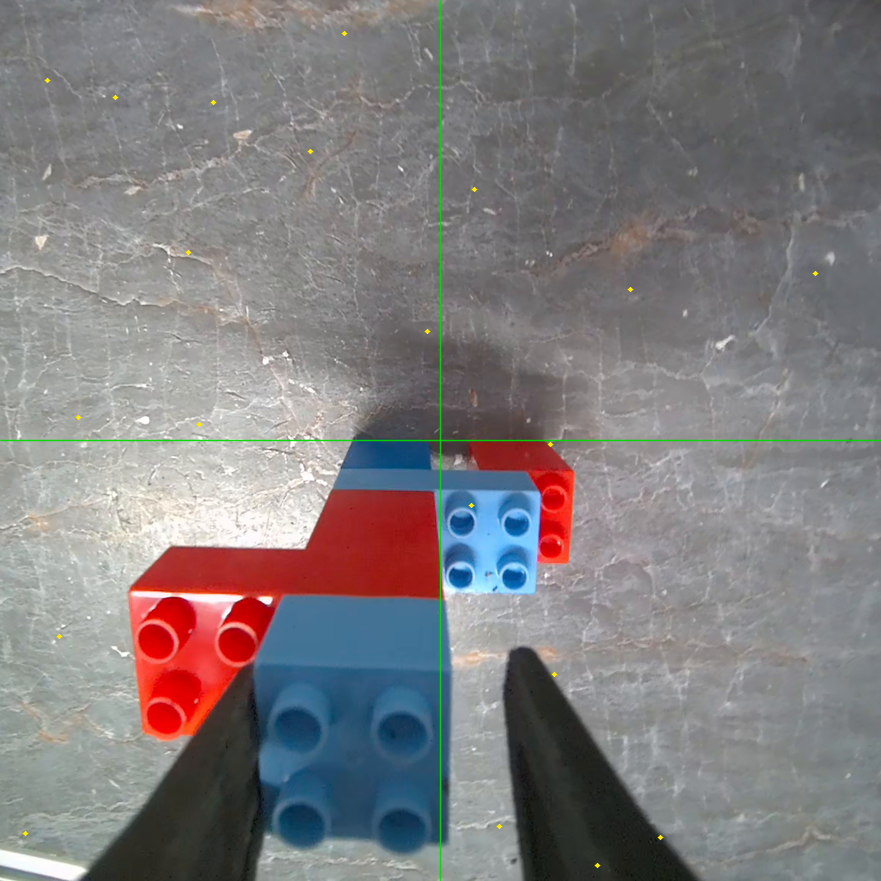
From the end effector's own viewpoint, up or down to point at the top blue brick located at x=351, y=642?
up
